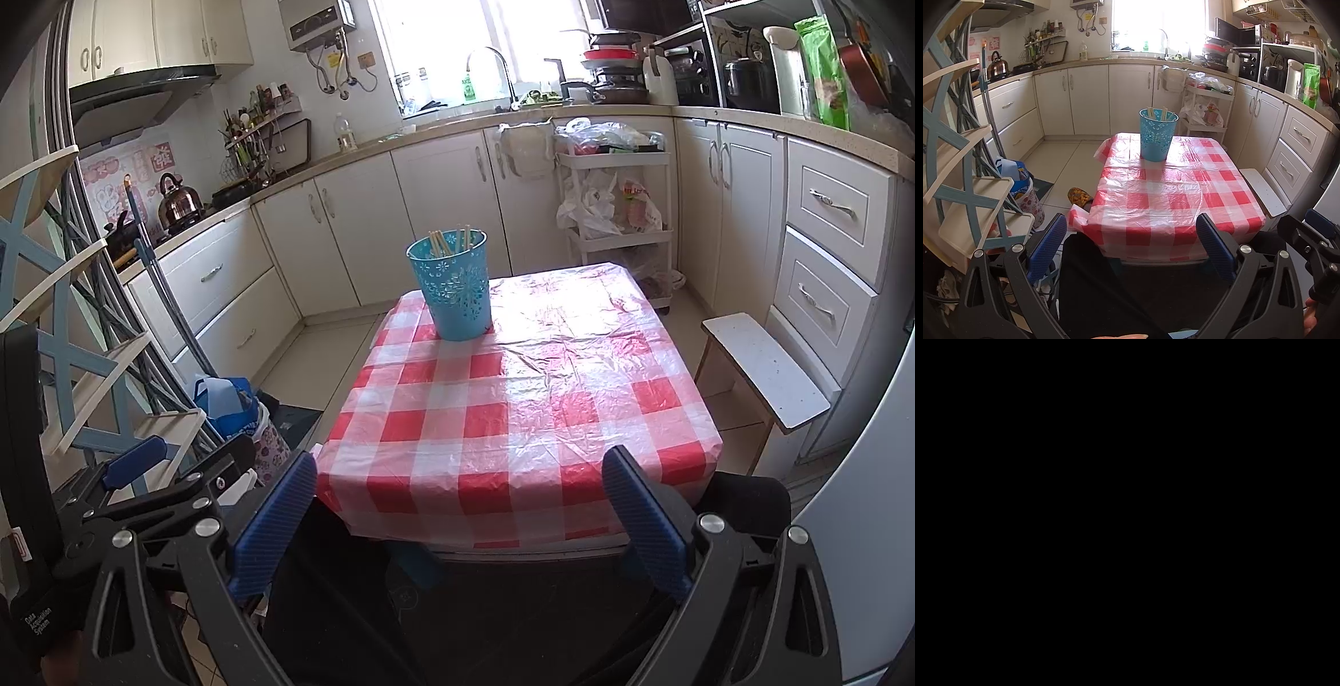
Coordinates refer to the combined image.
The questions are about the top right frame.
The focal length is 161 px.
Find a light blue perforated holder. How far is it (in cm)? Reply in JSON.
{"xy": [1157, 137], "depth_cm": 49.5}
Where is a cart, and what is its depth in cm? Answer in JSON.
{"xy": [1207, 128], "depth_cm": 110.1}
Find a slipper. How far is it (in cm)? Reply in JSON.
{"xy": [1079, 197], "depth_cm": 86.0}
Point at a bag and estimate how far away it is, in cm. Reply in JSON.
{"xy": [1019, 183], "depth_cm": 59.8}
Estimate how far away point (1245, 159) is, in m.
1.02
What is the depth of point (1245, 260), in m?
0.05
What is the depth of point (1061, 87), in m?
1.21
